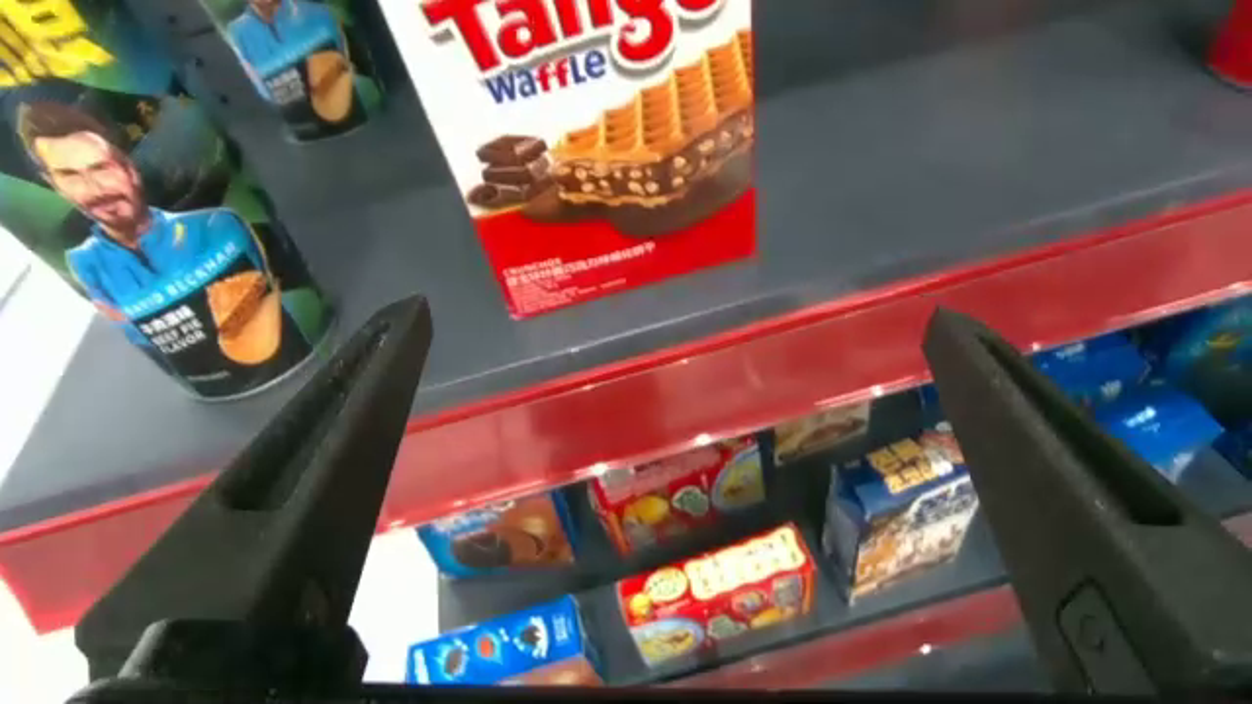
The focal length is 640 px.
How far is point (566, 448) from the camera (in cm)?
23.6
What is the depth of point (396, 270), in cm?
27.6
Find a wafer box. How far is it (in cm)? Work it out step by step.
Pixel: (617, 147)
Endpoints: (447, 158), (754, 158)
Apparent span = 754 - 447 = 307 px
True span ≈ 9.8 cm
Depth = focal length * true span / apparent span = 640 * 9.8 / 307 = 20.4 cm
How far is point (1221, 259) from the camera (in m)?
0.23
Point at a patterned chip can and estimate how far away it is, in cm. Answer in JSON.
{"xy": [167, 292], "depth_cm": 20.9}
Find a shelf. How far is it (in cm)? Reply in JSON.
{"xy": [939, 157], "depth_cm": 26.1}
